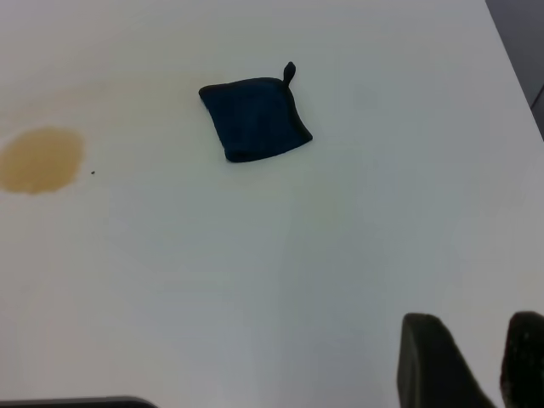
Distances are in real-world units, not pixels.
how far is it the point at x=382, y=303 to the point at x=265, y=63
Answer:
34.9 cm
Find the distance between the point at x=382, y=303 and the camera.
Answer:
49.6 cm
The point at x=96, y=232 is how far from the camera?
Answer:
54.1 cm
